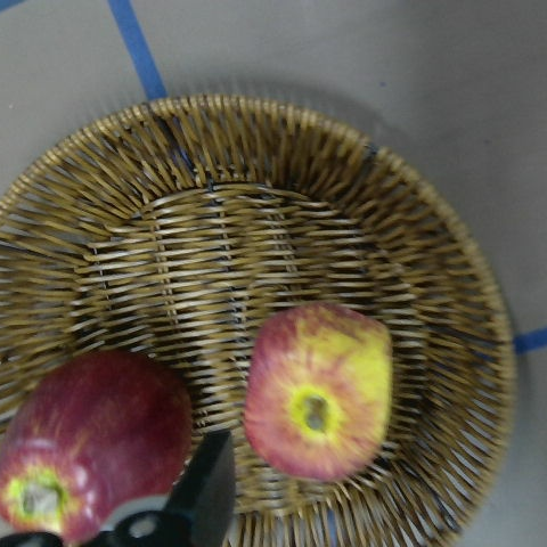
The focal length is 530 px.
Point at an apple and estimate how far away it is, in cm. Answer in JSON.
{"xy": [320, 370], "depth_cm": 21.1}
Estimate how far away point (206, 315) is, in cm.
27.5
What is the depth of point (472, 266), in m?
0.229
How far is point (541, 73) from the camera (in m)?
0.244
